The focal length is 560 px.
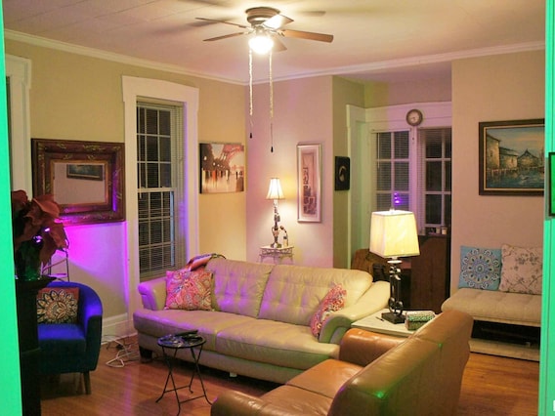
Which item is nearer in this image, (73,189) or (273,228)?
(73,189)

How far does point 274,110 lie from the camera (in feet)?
23.4

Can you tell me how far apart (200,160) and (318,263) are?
1.88 metres

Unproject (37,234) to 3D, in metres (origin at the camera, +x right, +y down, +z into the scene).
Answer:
(-1.26, 0.14, 2.97)

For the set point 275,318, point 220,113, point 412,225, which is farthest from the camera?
point 220,113

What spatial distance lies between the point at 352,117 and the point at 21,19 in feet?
13.0

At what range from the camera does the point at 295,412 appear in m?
2.87

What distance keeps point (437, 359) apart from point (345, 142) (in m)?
4.58

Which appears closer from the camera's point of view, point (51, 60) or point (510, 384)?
point (510, 384)

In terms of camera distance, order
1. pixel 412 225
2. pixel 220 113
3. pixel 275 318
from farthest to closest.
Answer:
pixel 220 113, pixel 275 318, pixel 412 225

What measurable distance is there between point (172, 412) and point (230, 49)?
3411 mm

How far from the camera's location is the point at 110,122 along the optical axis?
5.73 metres

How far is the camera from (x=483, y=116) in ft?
18.6

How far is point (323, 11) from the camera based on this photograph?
14.1 feet

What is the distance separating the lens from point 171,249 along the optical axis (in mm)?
6628

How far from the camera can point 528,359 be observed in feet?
15.8

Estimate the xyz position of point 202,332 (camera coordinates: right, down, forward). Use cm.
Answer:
(-62, 103, 464)

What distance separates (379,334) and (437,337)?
996mm

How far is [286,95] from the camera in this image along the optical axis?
703cm

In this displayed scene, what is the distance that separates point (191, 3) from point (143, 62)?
2090mm

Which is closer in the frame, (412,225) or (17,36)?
(412,225)

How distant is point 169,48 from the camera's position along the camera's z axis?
550 centimetres

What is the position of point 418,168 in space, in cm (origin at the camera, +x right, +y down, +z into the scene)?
(180, -50, 714)
